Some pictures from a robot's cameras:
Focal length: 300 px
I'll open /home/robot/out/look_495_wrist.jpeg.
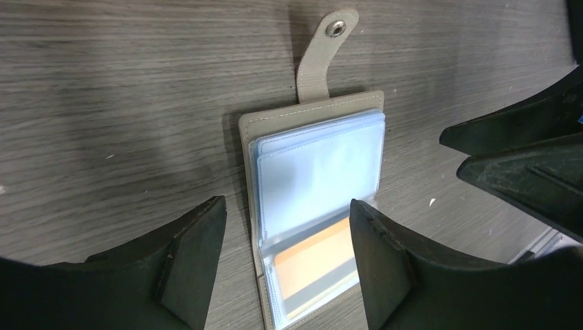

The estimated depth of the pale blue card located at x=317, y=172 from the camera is 6.9 inches.
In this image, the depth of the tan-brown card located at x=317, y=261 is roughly 7.9 inches.
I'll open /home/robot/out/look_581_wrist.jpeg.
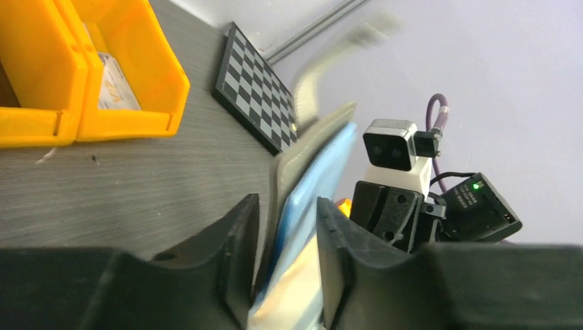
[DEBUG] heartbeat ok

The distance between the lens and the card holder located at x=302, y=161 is 5.0 inches.
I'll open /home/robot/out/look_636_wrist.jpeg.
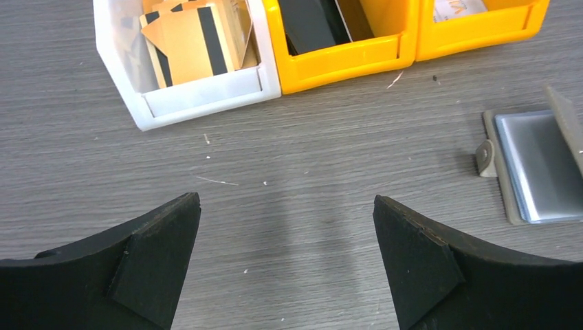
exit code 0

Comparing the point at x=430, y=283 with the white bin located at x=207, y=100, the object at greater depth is the white bin located at x=207, y=100.
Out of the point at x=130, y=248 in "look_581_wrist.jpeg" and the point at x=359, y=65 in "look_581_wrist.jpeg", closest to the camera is the point at x=130, y=248 in "look_581_wrist.jpeg".
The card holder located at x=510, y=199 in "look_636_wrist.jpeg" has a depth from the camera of 9.8 inches.
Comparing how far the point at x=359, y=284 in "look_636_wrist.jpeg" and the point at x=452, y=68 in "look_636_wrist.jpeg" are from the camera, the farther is the point at x=452, y=68 in "look_636_wrist.jpeg".
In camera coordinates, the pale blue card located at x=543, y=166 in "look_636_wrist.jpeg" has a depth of 9.6 inches.
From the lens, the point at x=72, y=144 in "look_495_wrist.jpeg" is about 4.6 inches away.
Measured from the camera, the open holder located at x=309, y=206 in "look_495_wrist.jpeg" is 7.2 inches away.
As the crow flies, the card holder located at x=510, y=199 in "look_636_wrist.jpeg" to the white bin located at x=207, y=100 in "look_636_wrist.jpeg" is 10.5 inches.
